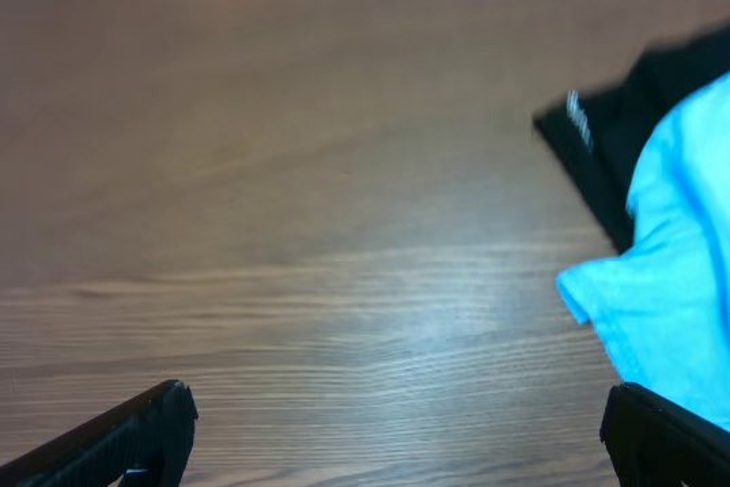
Query: Would the fingertips end up beyond the dark cloth at (597, 142) if the gripper moved forward exactly 10 centimetres?
[A] No
[B] Yes
Result: A
Query: Suppose the gripper slides to the right. Is it moving away from the light blue T-shirt at (708, 306)?
[A] Yes
[B] No
Result: B
Query: The dark cloth at (597, 142) is fixed in place; which horizontal direction should the light blue T-shirt at (708, 306) be shifted to reach it?
[A] left
[B] right
Result: A
Query: Tell me whether the dark cloth at (597, 142) needs to go down or up in the image to reach the light blue T-shirt at (708, 306).
[A] down
[B] up
Result: A
